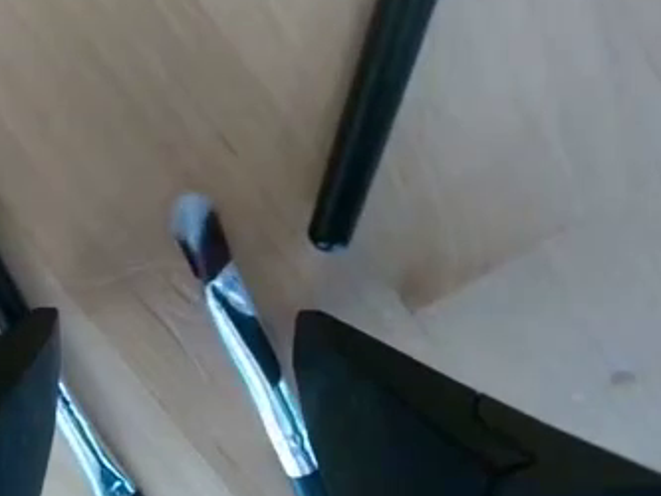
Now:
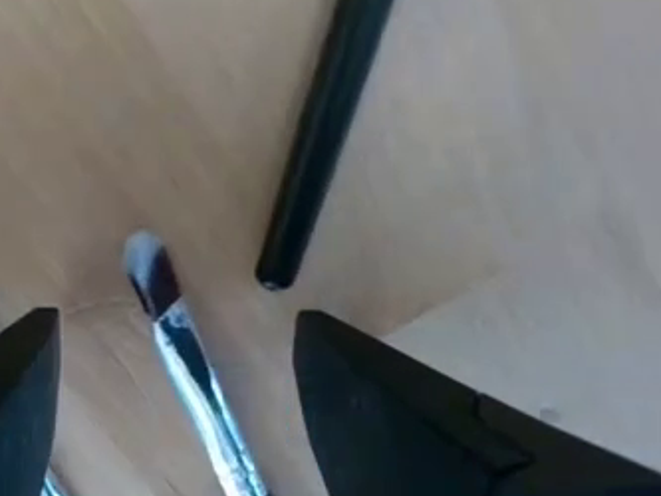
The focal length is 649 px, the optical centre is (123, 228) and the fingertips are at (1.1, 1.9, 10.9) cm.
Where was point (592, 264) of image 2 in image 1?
out of view
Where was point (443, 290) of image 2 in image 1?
[507, 249]
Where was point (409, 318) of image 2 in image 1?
[473, 277]
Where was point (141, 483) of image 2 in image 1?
[192, 449]
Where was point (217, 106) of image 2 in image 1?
[267, 58]
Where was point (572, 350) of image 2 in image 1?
[647, 307]
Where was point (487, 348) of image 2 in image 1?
[553, 305]
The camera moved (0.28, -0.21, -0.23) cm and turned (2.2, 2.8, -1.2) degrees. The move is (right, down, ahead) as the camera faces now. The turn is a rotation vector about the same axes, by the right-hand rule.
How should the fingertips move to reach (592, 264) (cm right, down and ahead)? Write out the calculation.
In image 1: out of view, so can't triangulate
Estimated depth ~ 10.6 cm
Right of the camera = (x - centre x) * depth / focal length = (592 - 123) * 10.6 / 649 = 7.7 cm
Down from the camera = (y - centre y) * depth / focal length = (264 - 228) * 10.6 / 649 = 0.6 cm
Offset = (right, down, depth) - fingertips = (7.7, 0.6, 10.6) - (1.1, 1.9, 10.9) = (6.6, -1.3, -0.3) cm
Between the fingers? no
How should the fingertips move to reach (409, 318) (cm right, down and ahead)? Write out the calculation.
In image 1: (473, 277)
Lens distortion: small
Without the rotation = (473, 277) rotated by (-2.2, -2.8, 1.2) degrees = (433, 307)
Disparity in x = 433 - 409 = 24 px
Pixels from centre = 433 - 123 = 310 px
Depth = (focal length * move right - pixels from centre * move ahead) / disparity = (649 * 0.28 - 310 * (-0.23)) / 24 = (181.72 - (-71.3)) / 24 = 253.02 / 24 = 10.5 cm
Right of the camera = (x - centre x) * depth / focal length = (409 - 123) * 10.5 / 649 = 4.6 cm
Down from the camera = (y - centre y) * depth / focal length = (318 - 228) * 10.5 / 649 = 1.5 cm
Offset = (right, down, depth) - fingertips = (4.6, 1.5, 10.5) - (1.1, 1.9, 10.9) = (3.5, -0.4, -0.4) cm
Between the fingers? maybe
